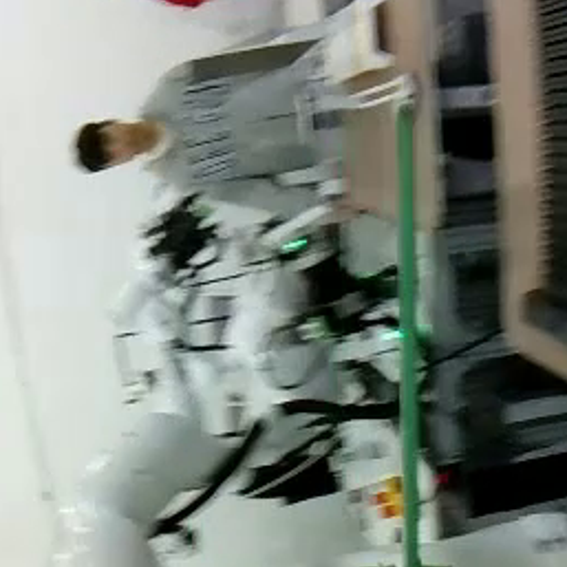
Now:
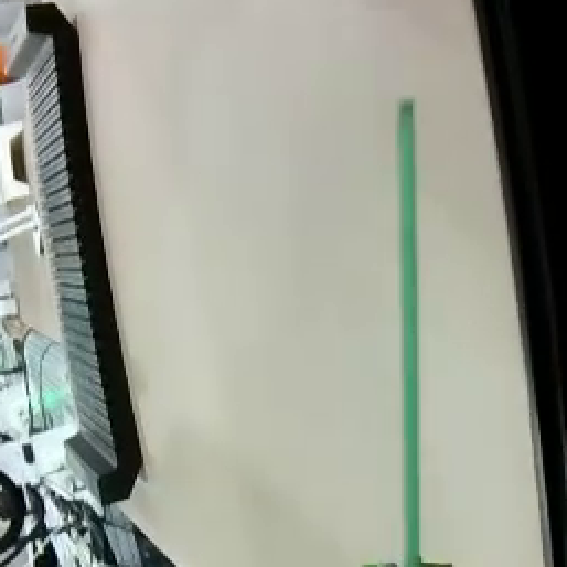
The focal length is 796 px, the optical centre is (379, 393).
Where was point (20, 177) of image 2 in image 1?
[386, 47]
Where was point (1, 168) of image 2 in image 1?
[357, 40]
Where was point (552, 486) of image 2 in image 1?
out of view
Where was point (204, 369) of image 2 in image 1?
out of view
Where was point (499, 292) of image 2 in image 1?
out of view
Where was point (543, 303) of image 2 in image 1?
out of view
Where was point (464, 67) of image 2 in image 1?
out of view
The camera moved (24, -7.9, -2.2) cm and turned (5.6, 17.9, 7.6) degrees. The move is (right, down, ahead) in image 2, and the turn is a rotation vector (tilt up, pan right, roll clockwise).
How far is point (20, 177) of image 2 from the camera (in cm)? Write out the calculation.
Match in image 1: (386, 47)
Lens distortion: too large to triangulate
Depth by eye ≈ 188.8 cm
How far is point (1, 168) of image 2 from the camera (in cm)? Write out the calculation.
Match in image 1: (357, 40)
Lens distortion: too large to triangulate
Depth by eye ≈ 202.8 cm
